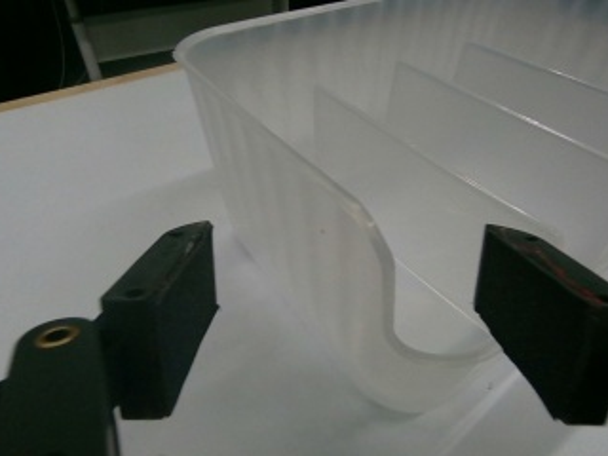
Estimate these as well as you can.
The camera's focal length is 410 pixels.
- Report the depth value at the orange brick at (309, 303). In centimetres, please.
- The camera can't see the orange brick from here.
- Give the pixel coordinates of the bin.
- (303, 190)
